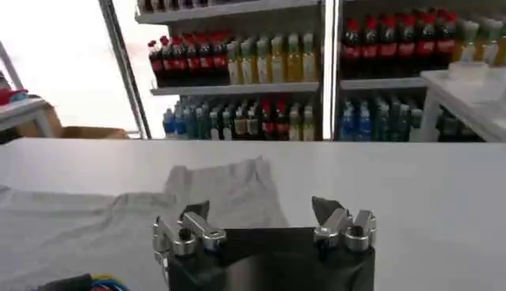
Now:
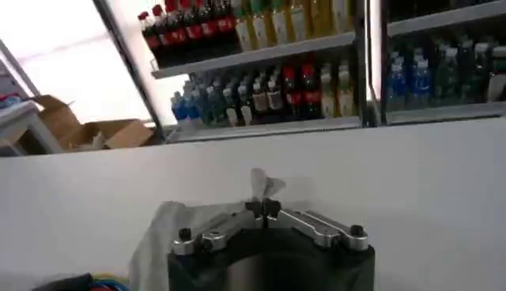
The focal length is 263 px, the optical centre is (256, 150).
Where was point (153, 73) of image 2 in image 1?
[152, 90]
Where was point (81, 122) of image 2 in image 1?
[63, 125]
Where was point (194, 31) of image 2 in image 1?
[194, 62]
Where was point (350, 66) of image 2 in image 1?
[313, 107]
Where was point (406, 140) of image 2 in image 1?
[320, 148]
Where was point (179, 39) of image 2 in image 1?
[180, 66]
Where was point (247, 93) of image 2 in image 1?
[229, 118]
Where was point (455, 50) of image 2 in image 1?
[388, 106]
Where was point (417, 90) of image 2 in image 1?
[362, 132]
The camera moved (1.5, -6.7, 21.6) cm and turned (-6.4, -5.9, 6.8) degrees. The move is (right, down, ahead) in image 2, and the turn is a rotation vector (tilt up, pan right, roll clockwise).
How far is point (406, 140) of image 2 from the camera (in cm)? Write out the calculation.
Same point in image 1: (320, 148)
Lens distortion: small
Corrected for the turn = (320, 148) rotated by (6.4, 5.9, -6.8) degrees = (348, 108)
Shift in x = 348 - 406 = -58 px
Pixels from centre = 348 - 256 = 92 px
Depth = (focal length * move right - pixels from centre * move ahead) / shift = (263 * 1.5 - 92 * 21.6) / (-58) = (394.5 - 1987.2) / (-58) = -1592.7 / (-58) = 27.5 cm
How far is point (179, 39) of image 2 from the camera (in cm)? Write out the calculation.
Same point in image 1: (180, 66)
Lens distortion: small
Corrected for the turn = (180, 66) rotated by (6.4, 5.9, -6.8) degrees = (195, 43)
Shift in x = 195 - 179 = 16 px
Pixels from centre = 195 - 256 = -61 px
Depth = (focal length * move right - pixels from centre * move ahead) / shift = (263 * 1.5 - (-61) * 21.6) / 16 = (394.5 - (-1317.6)) / 16 = 1712.1 / 16 = 107.0 cm
